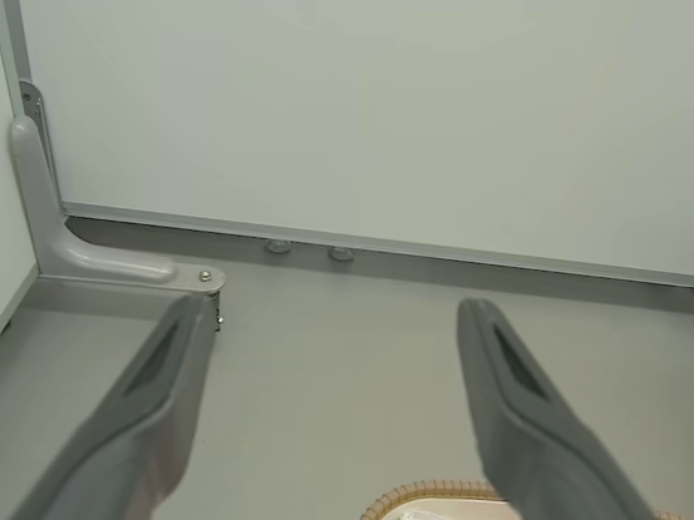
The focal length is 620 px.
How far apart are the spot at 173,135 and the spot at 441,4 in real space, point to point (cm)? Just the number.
33.1
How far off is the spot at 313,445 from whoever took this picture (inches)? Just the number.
24.8
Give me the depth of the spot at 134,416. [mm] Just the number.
75
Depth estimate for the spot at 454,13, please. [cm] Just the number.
64.9
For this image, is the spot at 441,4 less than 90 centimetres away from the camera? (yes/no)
yes
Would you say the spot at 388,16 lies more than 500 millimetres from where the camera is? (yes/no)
yes
